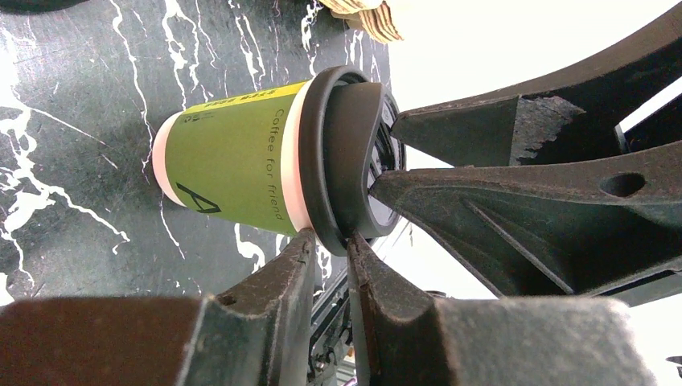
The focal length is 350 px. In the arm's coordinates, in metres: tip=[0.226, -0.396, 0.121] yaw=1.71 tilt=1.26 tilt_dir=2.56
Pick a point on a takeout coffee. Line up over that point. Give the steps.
Takeout coffee: pixel (233, 169)
Spot straight below the gripper: (329, 237)
Error right in the picture ≈ -0.015 m
Error up in the picture ≈ 0.029 m
Picture right, in the arm's axes = (cos(yaw), sin(yaw)) = (cos(1.71), sin(1.71)) = (-0.139, 0.990)
Picture up, in the arm's axes = (-sin(yaw), cos(yaw)) = (-0.990, -0.139)
Move = error right * picture right + error up * picture up = -0.015 * (-0.139, 0.990) + 0.029 * (-0.990, -0.139) = (-0.027, -0.019) m
Goal = tip + move = (0.226, -0.396) + (-0.027, -0.019) = (0.199, -0.415) m
Length of the move = sqrt((-0.027)^2 + (-0.019)^2) = 0.033 m
Lined up already (within 0.02 m)? 0.033 >= 0.02, so no
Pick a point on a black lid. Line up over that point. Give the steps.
Black lid: pixel (346, 145)
Spot straight below the gripper: (329, 237)
Error right in the picture ≈ -0.009 m (as if seen from straight overhead; perspective puts the point's pixel right of the landing spot)
Error up in the picture ≈ 0.039 m
Picture right, in the arm's axes = (cos(yaw), sin(yaw)) = (cos(1.71), sin(1.71)) = (-0.139, 0.990)
Picture up, in the arm's axes = (-sin(yaw), cos(yaw)) = (-0.990, -0.139)
Move = error right * picture right + error up * picture up = -0.009 * (-0.139, 0.990) + 0.039 * (-0.990, -0.139) = (-0.037, -0.014) m
Goal = tip + move = (0.226, -0.396) + (-0.037, -0.014) = (0.189, -0.410) m
Length of the move = sqrt((-0.037)^2 + (-0.014)^2) = 0.040 m
Lined up already (within 0.02 m)? 0.040 >= 0.02, so no
